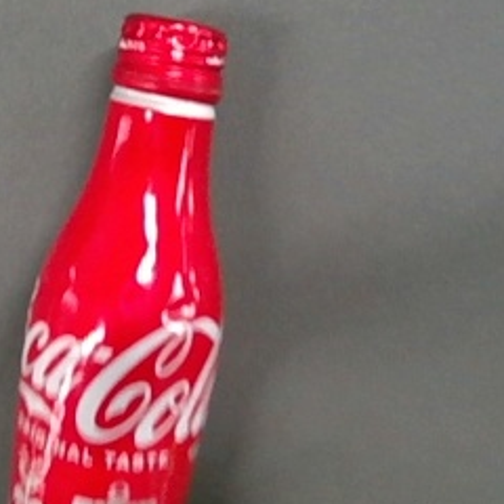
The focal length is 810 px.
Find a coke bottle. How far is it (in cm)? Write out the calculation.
Position in the image: (108, 395)
Endpoints: (22, 350), (210, 387)
Size in pixels = √((210 - 22)² + (387 - 350)²) = 192 px
Real size ≈ 4.8 cm
Distance from the camera = focal length × real size / size in pixels = 810 × 4.8 / 192 = 20.2 cm
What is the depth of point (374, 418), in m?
0.255
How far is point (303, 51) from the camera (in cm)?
22.9
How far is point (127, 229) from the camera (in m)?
0.191
